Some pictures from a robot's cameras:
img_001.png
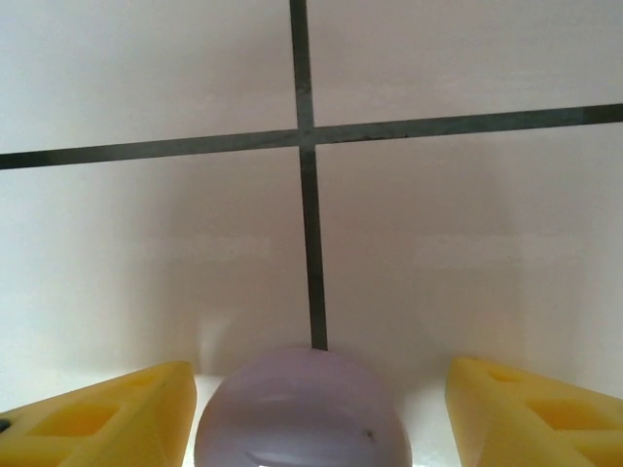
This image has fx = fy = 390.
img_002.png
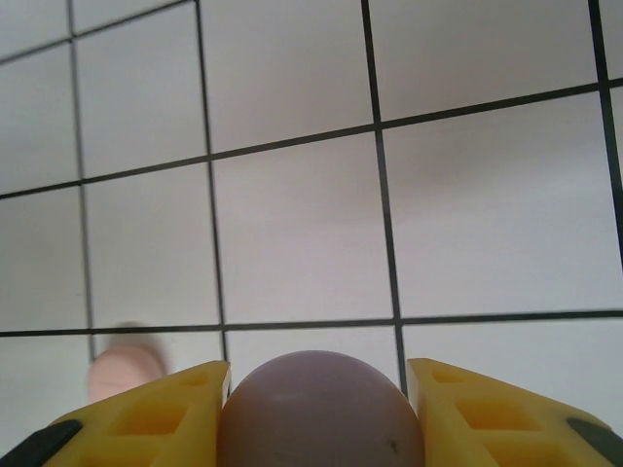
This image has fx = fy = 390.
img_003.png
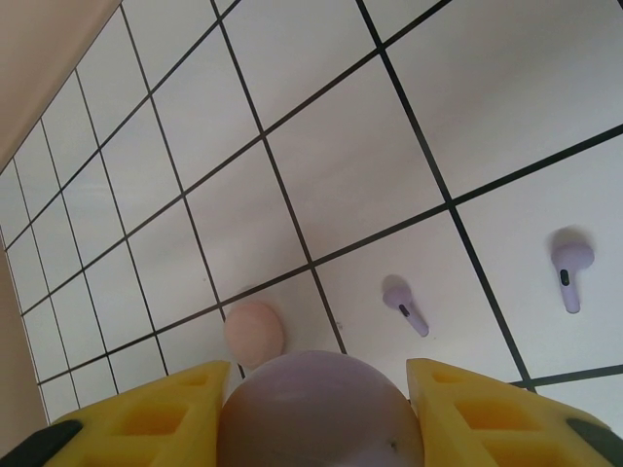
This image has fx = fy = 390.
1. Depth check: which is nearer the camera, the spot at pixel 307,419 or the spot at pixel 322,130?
The spot at pixel 307,419.
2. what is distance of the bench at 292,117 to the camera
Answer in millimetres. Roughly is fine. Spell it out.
Two hundred sixty-two millimetres.
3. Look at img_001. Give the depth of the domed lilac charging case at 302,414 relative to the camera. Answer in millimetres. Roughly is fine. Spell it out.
Seventy-nine millimetres.
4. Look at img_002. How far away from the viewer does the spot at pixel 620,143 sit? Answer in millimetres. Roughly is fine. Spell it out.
One hundred sixty-six millimetres.
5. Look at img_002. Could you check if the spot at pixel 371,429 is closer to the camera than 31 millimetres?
Nope.
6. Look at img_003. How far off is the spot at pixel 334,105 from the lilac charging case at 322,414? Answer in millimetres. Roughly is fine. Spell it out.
Two hundred seven millimetres.
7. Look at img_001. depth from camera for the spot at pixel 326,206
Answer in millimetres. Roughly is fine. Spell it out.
Ninety-two millimetres.
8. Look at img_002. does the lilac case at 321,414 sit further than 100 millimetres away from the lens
Nope.
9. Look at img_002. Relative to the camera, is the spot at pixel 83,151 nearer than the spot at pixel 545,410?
Nope.
